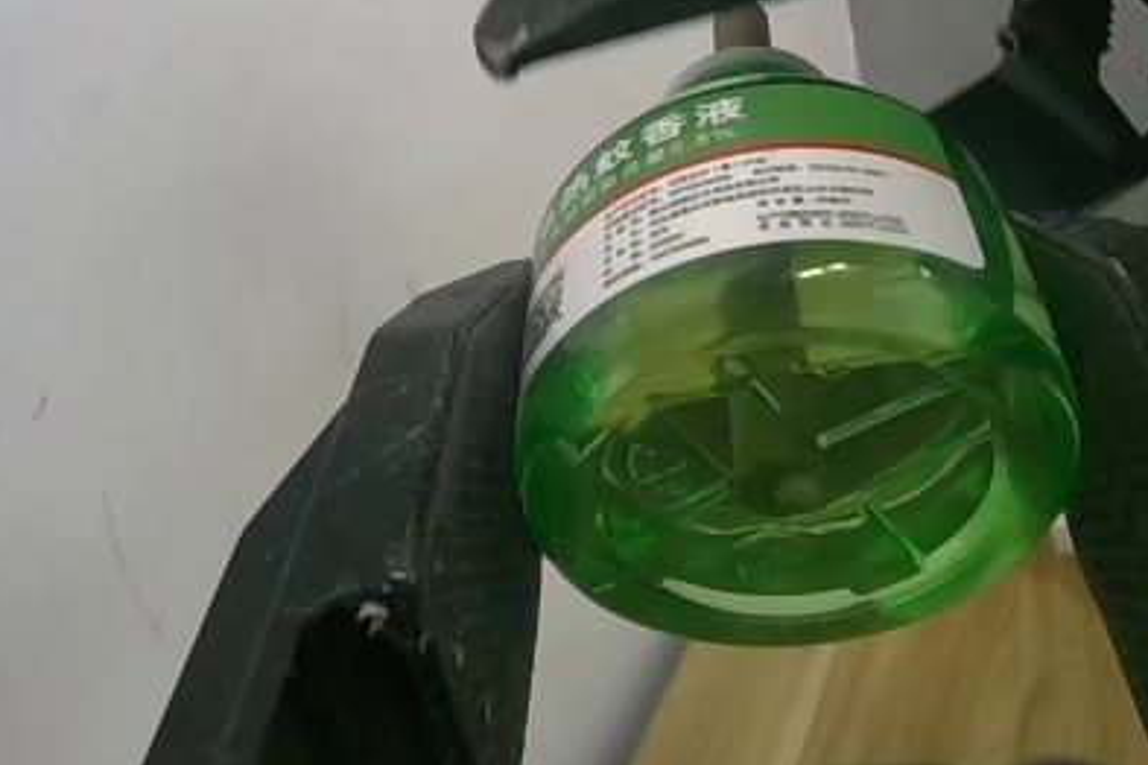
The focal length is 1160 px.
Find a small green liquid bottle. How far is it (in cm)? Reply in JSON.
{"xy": [778, 398], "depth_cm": 8.0}
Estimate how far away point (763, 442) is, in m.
0.08
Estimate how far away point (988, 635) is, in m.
0.41
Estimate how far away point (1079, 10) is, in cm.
13.3
